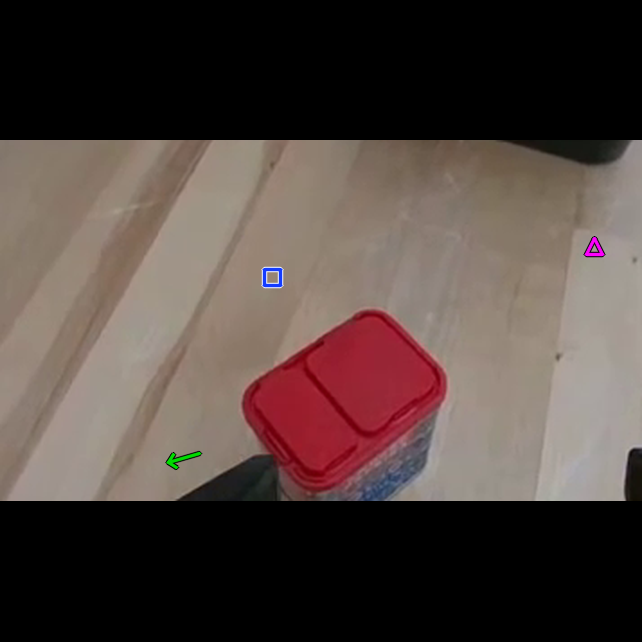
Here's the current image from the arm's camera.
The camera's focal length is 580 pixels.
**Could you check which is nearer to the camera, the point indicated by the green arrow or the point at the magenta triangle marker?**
The point indicated by the green arrow

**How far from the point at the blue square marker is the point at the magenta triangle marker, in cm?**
Approx. 18.7 centimetres

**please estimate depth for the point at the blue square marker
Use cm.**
Approx. 33.2 centimetres

